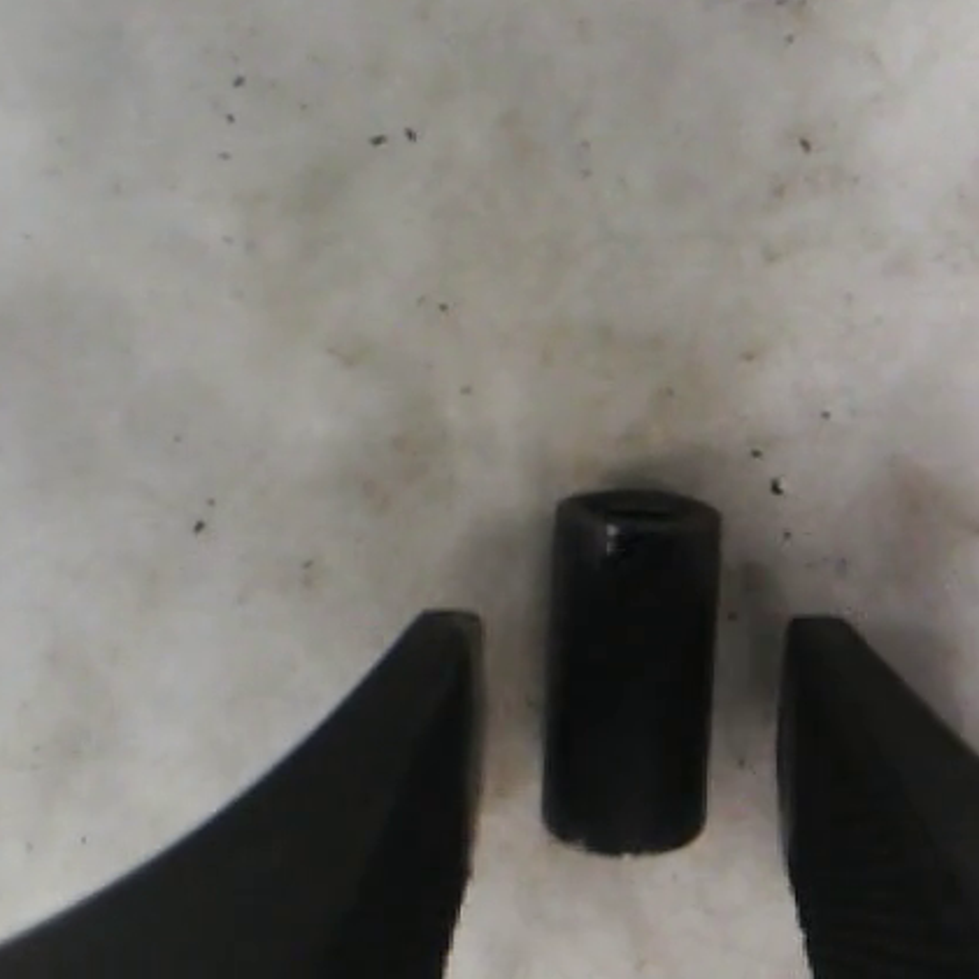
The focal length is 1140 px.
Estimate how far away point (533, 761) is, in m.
0.137
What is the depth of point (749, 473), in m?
0.132
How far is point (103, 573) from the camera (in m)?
0.140
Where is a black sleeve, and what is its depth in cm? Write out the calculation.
Pixel: (631, 670)
Endpoints: (620, 855), (639, 490)
Apparent span = sqrt((639 - 620)^2 + (855 - 490)^2) = 365 px
True span: about 3.8 cm
Depth = focal length * true span / apparent span = 1140 * 3.8 / 365 = 11.9 cm
